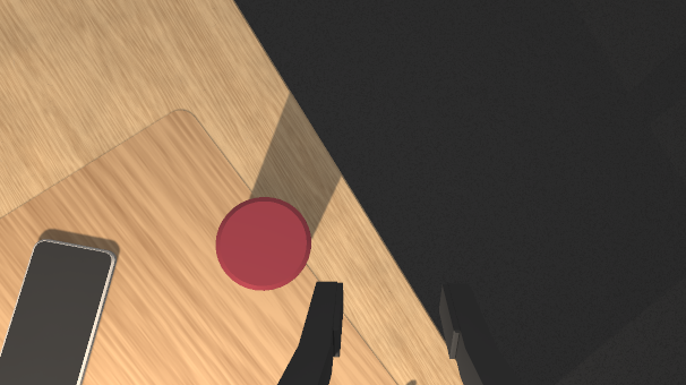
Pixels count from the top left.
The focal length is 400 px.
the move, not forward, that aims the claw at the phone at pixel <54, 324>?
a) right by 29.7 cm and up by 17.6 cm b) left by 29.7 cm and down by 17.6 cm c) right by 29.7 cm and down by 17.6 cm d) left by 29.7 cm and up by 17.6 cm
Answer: b
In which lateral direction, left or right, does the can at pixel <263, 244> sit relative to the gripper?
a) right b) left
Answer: b
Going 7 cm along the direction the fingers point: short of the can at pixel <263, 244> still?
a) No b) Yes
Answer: b
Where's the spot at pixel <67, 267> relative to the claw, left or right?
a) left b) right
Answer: a
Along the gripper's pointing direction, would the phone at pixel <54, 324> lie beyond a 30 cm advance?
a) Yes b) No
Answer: b
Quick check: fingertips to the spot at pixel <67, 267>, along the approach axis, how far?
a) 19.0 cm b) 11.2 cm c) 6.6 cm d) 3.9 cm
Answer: a
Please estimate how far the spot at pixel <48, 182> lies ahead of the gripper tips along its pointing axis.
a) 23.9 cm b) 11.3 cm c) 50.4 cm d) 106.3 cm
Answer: a
